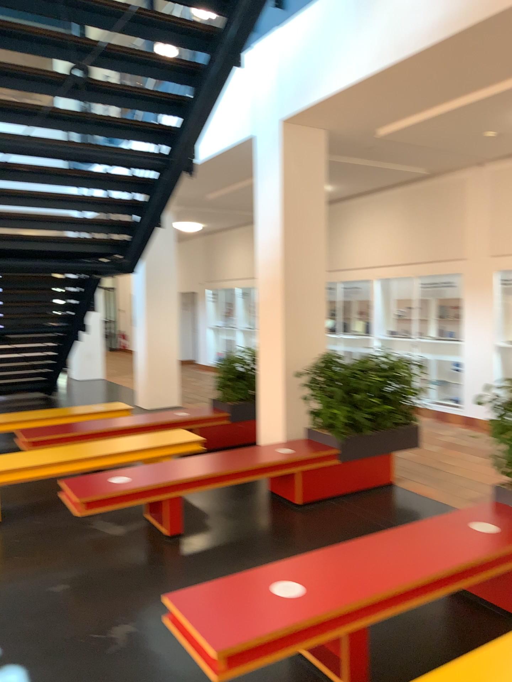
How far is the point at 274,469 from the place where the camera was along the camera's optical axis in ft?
14.9

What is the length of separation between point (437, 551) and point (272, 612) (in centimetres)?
100

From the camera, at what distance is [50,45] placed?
4066 mm

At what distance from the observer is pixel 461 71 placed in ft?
14.2

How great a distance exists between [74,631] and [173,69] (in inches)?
159

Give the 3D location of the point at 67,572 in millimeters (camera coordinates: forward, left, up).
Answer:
(3648, 1209, -1538)

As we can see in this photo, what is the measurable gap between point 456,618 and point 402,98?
3.80 m

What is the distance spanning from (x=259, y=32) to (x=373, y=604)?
157 inches

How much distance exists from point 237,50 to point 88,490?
3.50 metres

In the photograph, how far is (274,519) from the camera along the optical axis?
4.60 meters

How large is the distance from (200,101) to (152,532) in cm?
349

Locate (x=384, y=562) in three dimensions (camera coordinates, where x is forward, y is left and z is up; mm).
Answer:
(2770, -629, -1116)

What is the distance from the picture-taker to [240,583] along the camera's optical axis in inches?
102

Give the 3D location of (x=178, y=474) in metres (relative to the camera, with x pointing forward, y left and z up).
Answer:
(4.36, 0.59, -1.08)

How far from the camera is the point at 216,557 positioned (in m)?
3.86

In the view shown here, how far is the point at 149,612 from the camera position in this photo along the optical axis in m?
3.18

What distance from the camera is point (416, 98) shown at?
462 cm

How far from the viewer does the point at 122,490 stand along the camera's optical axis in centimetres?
408
